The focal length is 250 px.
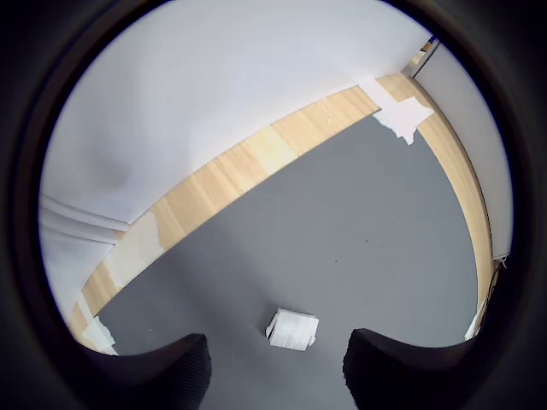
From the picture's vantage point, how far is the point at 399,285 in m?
0.147

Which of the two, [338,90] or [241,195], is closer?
[241,195]

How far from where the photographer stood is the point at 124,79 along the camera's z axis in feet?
0.136

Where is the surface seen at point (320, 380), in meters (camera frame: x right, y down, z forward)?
(0.033, 0.125, 0.126)

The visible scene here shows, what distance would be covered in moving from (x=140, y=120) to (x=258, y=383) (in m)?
0.171

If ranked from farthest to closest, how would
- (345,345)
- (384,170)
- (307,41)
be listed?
(384,170) > (345,345) > (307,41)

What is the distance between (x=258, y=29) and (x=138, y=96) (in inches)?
1.98

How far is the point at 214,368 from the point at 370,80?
0.942ft

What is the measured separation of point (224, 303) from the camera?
0.441 ft

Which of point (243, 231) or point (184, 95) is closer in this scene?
point (184, 95)

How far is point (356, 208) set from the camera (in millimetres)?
156

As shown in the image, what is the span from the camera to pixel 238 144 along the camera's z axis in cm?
15.7

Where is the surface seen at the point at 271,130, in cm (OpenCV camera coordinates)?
(-0.3, -5.7, 16.2)

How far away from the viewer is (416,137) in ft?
0.586

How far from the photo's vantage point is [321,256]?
147mm

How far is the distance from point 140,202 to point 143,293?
63 mm

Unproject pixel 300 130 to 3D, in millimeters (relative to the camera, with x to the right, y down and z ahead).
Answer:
(17, -58, 164)

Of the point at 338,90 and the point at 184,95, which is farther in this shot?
the point at 338,90

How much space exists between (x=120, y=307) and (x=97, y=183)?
0.107 m

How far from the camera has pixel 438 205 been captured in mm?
166

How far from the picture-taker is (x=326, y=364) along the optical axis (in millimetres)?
130

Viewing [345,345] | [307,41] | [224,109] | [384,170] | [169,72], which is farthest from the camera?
[384,170]

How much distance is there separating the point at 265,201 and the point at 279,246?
29 mm
